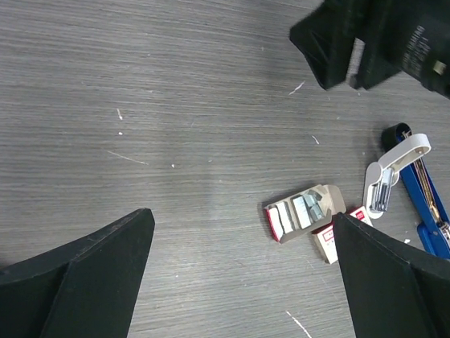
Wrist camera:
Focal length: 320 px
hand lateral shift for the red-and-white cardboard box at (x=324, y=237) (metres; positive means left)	-0.086
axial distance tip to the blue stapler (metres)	0.115
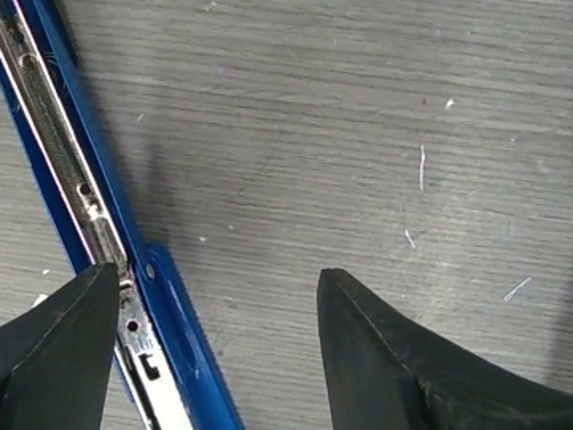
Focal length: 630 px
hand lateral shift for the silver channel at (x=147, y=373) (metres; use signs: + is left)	0.025
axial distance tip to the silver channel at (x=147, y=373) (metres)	0.012
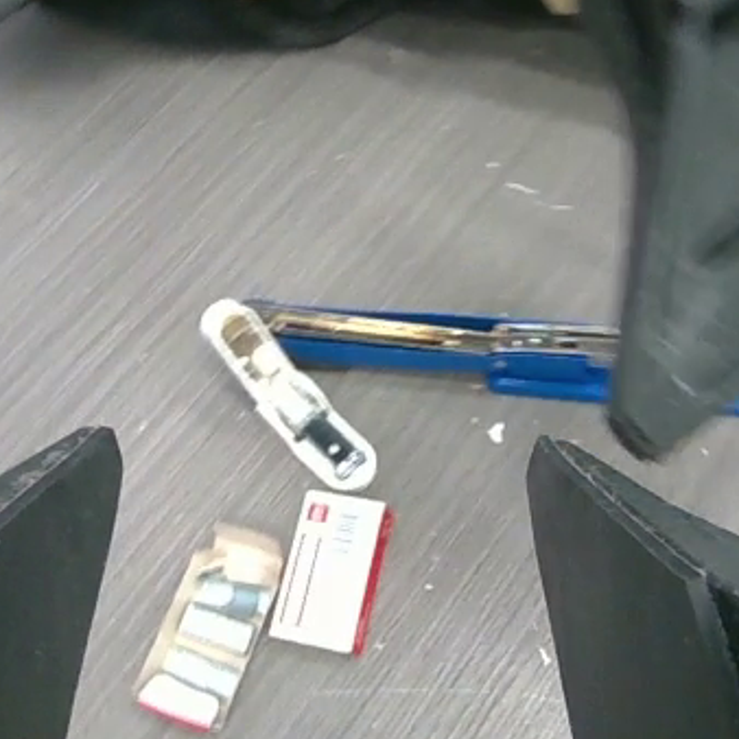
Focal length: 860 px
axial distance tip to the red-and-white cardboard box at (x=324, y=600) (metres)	0.074
